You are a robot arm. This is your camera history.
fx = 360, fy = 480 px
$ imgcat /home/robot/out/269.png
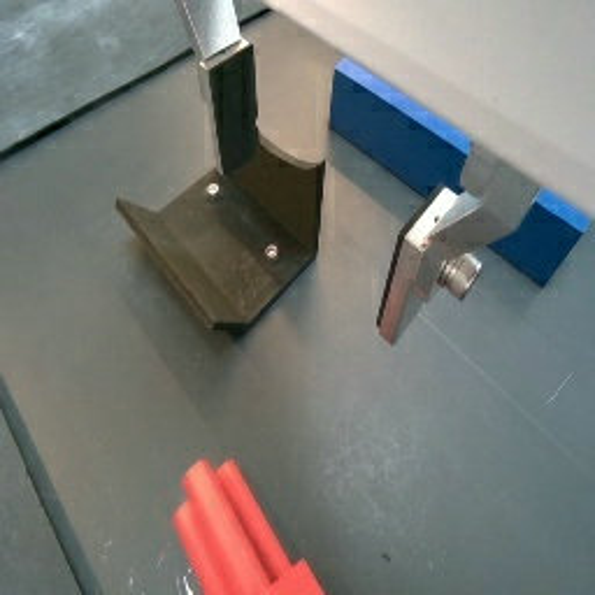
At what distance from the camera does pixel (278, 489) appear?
8.8 in

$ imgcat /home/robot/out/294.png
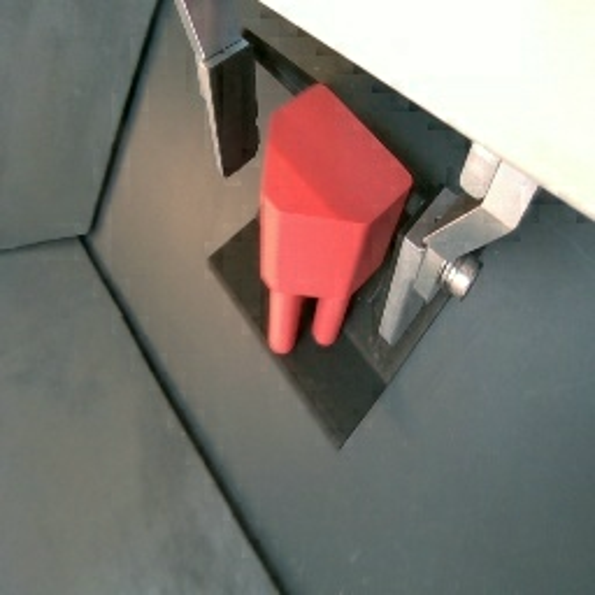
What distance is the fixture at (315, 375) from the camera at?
8.2 in

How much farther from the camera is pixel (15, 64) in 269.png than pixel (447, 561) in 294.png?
5.6 in

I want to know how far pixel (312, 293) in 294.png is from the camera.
6.1 in

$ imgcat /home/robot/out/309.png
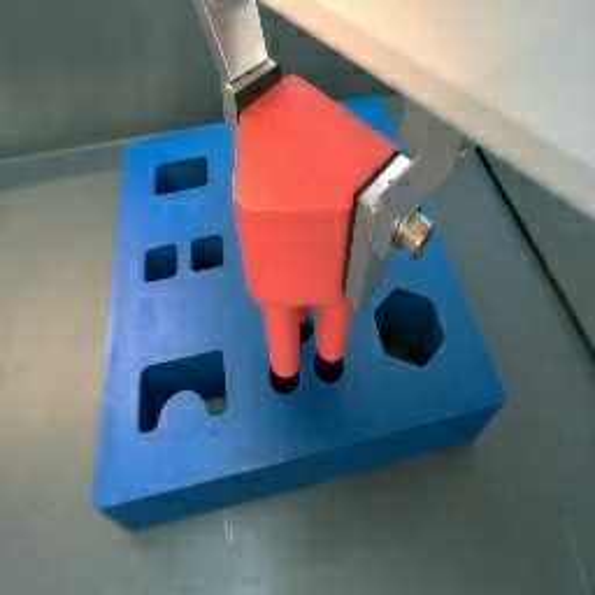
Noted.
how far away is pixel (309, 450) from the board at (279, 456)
0.6 in

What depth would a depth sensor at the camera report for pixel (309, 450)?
7.7 in

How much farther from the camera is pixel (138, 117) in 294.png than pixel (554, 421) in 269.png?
2.7 in

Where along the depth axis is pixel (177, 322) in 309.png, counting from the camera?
9.1 in

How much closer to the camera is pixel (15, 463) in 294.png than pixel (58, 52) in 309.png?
2.1 in

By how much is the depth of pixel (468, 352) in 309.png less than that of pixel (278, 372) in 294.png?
1.6 in

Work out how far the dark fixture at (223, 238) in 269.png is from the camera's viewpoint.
11.9 in

